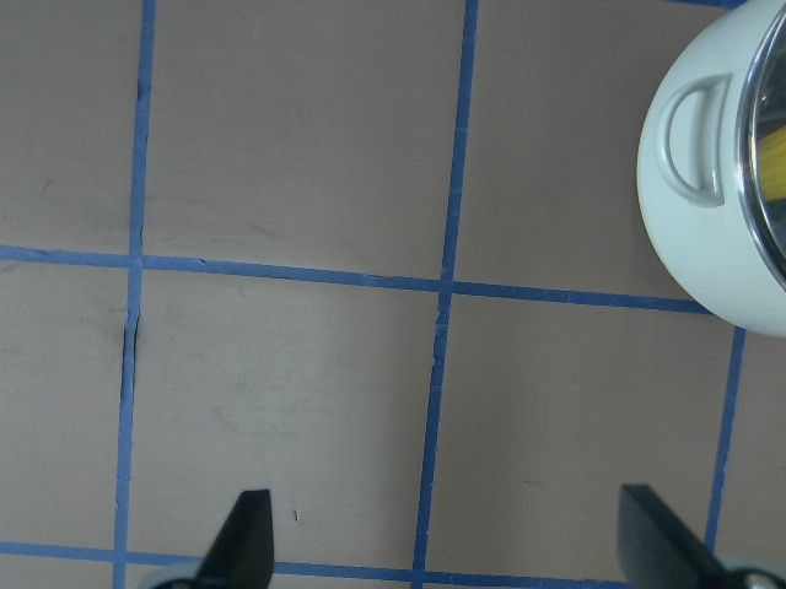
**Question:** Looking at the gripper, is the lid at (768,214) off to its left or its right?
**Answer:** Right

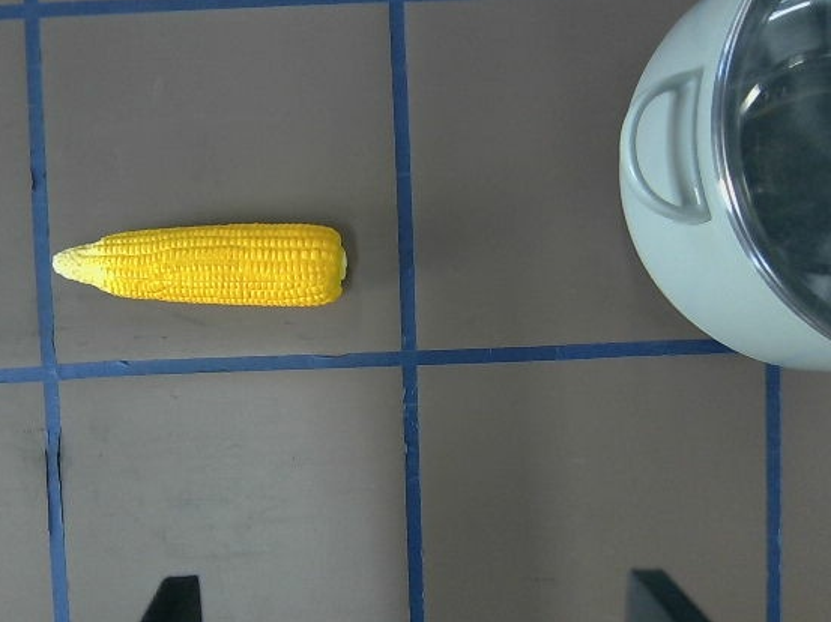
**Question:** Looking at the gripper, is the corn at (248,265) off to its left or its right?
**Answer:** Left

